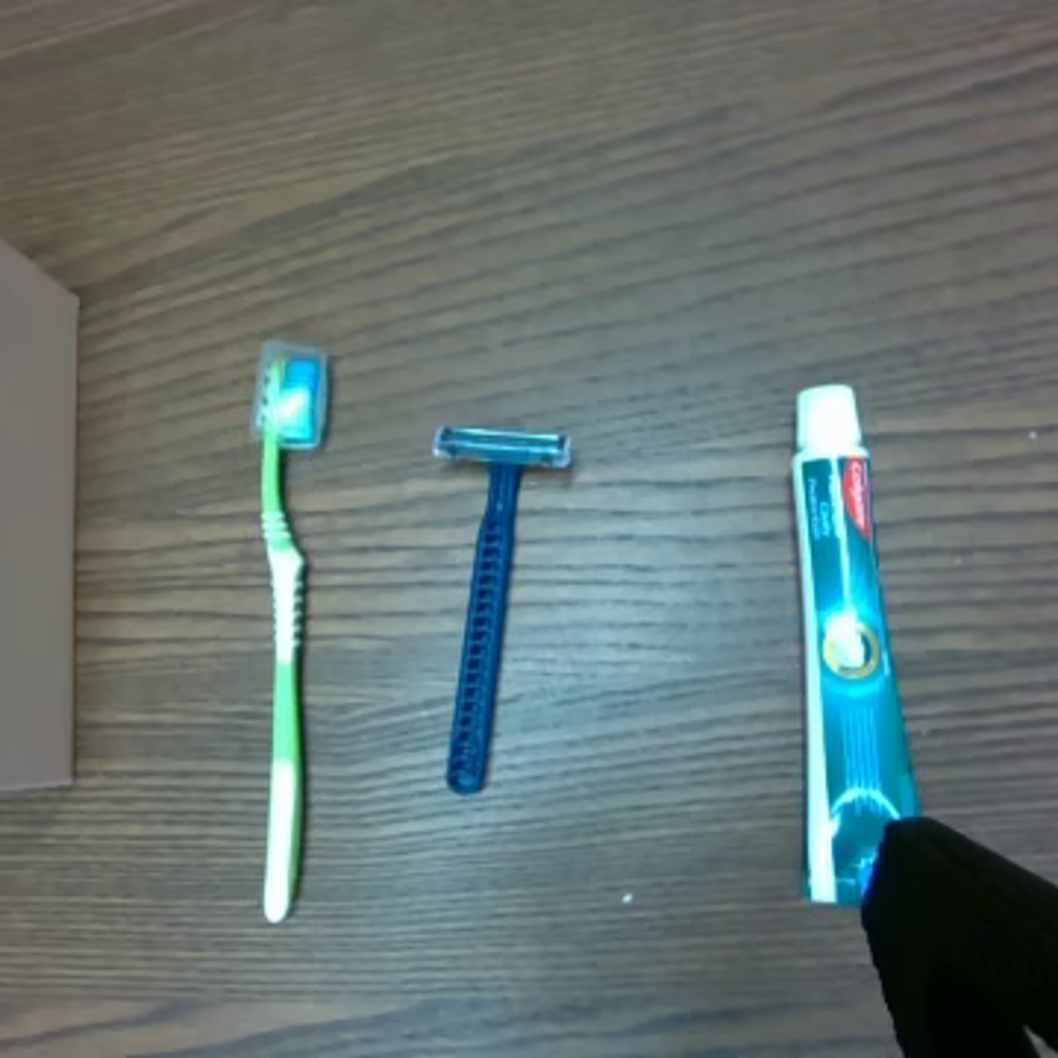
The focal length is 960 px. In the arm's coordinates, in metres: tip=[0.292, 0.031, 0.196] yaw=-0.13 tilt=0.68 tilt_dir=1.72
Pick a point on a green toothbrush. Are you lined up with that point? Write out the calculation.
Green toothbrush: pixel (295, 380)
Going straight down, the gripper lands at: (549, 782)
Gap right in the image ~ -0.083 m
Gap up in the image ~ 0.133 m
Image right, in the arm's axes = (cos(yaw), sin(yaw)) = (cos(-0.13), sin(-0.13)) = (0.992, -0.130)
Image up, in the arm's axes = (-sin(yaw), cos(yaw)) = (0.130, 0.992)
Move = gap right * image right + gap up * image up = -0.083 * (0.992, -0.130) + 0.133 * (0.130, 0.992) = (-0.065, 0.143) m
Goal = tip + move = (0.292, 0.031) + (-0.065, 0.143) = (0.227, 0.174) m
Distance to move = sqrt((-0.065)**2 + 0.143**2) = 0.157 m
Lined up (within 0.02 m)? 0.157 >= 0.02, so no
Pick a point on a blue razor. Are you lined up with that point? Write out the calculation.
Blue razor: pixel (509, 451)
Going straight down, the gripper lands at: (549, 782)
Gap right in the image ~ -0.009 m
Gap up in the image ~ 0.102 m
Image right, in the arm's axes = (cos(yaw), sin(yaw)) = (cos(-0.13), sin(-0.13)) = (0.992, -0.130)
Image up, in the arm's axes = (-sin(yaw), cos(yaw)) = (0.130, 0.992)
Move = gap right * image right + gap up * image up = -0.009 * (0.992, -0.130) + 0.102 * (0.130, 0.992) = (0.004, 0.102) m
Goal = tip + move = (0.292, 0.031) + (0.004, 0.102) = (0.296, 0.133) m
Distance to move = sqrt(0.004**2 + 0.102**2) = 0.102 m
Lined up (within 0.02 m)? 0.102 >= 0.02, so no
